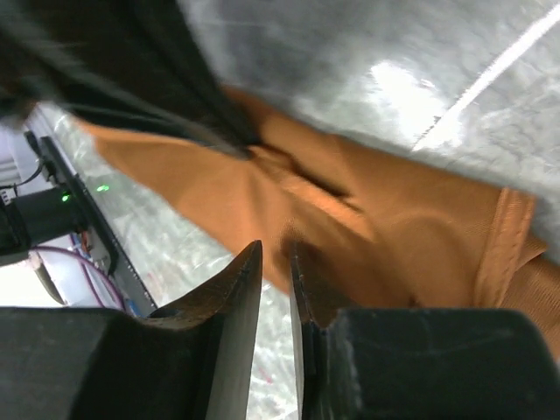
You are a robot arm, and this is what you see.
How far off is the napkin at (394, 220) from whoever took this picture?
12.3 cm.
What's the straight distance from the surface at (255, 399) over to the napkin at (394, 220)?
22.8 cm.
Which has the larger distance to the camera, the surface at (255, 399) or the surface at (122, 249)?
The surface at (122, 249).
